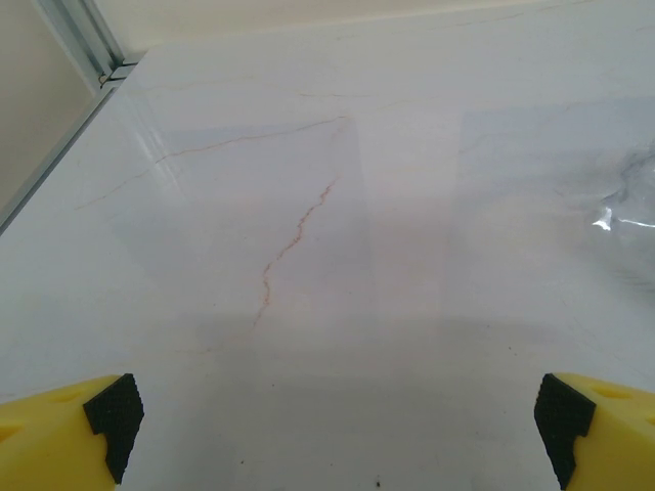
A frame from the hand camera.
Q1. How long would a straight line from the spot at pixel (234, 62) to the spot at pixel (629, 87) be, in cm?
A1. 29.5 centimetres

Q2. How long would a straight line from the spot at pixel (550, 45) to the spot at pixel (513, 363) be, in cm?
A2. 25.3 centimetres

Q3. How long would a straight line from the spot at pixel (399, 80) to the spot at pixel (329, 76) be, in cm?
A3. 5.6 centimetres

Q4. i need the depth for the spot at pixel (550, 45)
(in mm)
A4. 291 millimetres

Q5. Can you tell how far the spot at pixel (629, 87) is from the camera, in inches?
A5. 9.7 inches

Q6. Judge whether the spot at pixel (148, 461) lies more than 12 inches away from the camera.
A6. no

